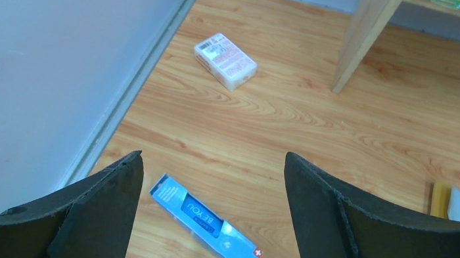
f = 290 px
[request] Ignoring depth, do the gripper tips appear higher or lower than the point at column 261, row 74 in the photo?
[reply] lower
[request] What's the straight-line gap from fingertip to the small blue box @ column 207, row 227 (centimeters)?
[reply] 25.0 centimeters
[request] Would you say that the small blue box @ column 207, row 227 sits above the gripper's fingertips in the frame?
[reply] no
